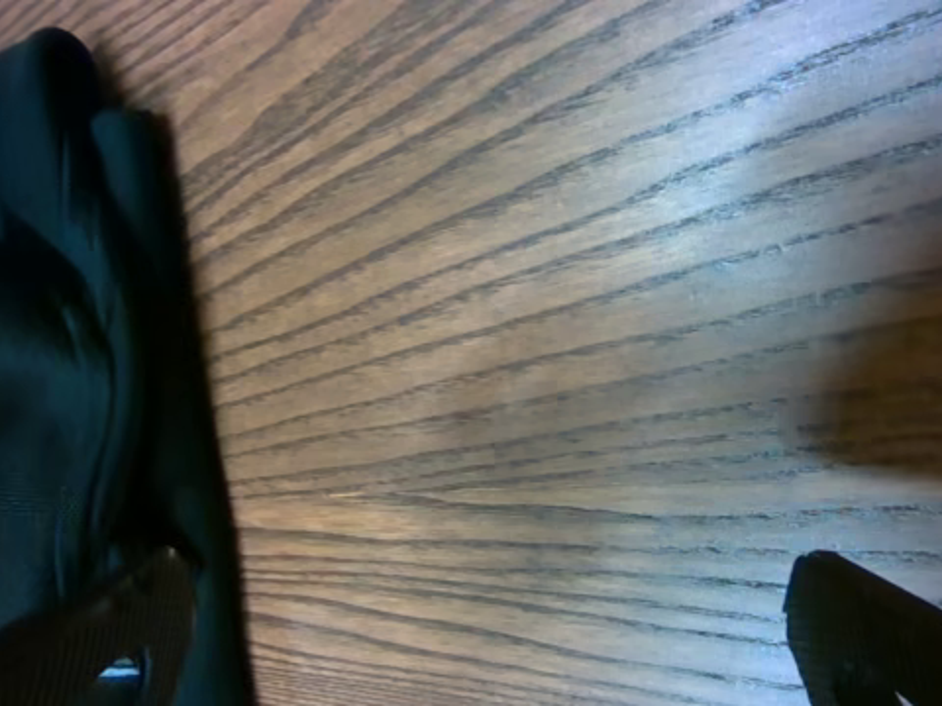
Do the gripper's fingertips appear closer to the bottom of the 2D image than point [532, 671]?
no
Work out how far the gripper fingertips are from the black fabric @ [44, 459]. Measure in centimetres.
18.7 centimeters
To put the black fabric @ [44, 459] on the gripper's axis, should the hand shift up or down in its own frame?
down
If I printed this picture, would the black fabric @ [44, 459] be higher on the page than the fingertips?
yes
